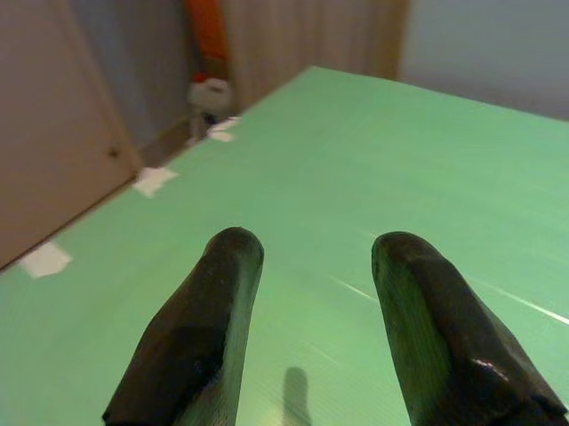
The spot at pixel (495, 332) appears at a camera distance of 61 mm.
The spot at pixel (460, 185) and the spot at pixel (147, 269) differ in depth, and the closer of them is the spot at pixel (147, 269).
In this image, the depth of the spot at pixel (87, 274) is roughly 324 mm.
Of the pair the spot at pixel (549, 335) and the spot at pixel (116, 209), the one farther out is the spot at pixel (116, 209).
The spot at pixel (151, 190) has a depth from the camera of 405 mm.
